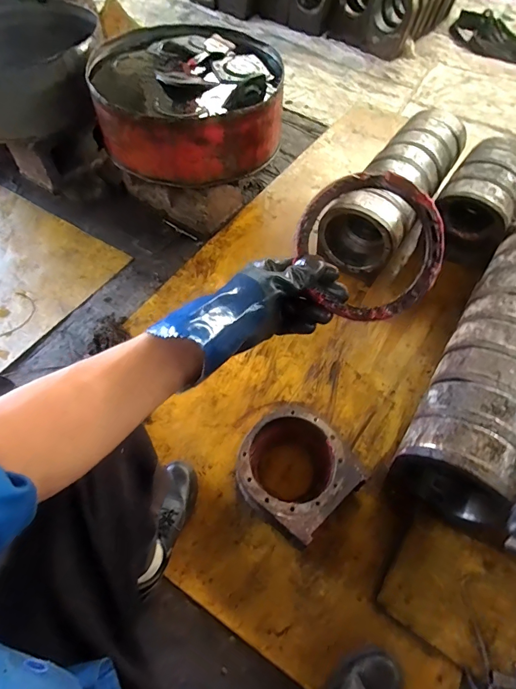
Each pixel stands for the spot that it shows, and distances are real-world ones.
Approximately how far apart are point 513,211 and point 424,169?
0.271 m

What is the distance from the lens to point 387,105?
1706 millimetres

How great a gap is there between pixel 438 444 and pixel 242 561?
1.444ft

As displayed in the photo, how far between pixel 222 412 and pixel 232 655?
46.1cm

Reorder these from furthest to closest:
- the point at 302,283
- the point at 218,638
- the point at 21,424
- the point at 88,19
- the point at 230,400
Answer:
the point at 88,19
the point at 230,400
the point at 218,638
the point at 302,283
the point at 21,424

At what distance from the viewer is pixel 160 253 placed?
1.168 m

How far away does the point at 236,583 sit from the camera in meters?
0.741

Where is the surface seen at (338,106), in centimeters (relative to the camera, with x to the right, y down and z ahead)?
(35.3, -104.2, 168.8)

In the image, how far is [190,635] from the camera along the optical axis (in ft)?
2.259

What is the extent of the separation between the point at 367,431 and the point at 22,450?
0.775 meters

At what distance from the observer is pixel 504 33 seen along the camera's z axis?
81.24 inches

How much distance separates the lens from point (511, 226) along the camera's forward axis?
3.469ft

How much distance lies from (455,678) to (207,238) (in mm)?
1195

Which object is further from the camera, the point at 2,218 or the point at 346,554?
the point at 2,218

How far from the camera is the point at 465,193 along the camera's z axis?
3.487ft

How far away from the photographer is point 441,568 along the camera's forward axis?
0.780m

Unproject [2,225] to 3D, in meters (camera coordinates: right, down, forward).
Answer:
(-0.779, -0.364, 1.174)

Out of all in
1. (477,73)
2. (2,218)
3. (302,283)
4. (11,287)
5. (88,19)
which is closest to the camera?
(302,283)

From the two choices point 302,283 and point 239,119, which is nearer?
point 302,283

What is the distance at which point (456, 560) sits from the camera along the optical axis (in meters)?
0.783

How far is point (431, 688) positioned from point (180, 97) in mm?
1427

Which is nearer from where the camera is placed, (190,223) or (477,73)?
(190,223)

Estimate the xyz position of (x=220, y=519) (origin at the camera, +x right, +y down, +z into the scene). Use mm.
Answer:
(-79, 364, 801)
